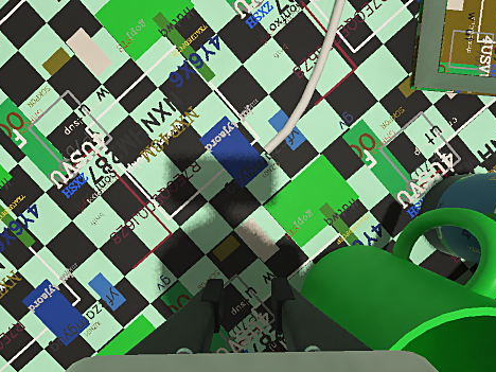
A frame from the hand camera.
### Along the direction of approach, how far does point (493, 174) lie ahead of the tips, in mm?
22 mm

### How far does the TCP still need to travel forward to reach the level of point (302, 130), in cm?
5.6 cm

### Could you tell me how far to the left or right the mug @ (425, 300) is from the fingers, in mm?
70 mm right

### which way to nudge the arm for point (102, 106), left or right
left

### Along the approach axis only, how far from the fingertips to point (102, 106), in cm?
5.6 cm

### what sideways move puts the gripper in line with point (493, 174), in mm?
148 mm right

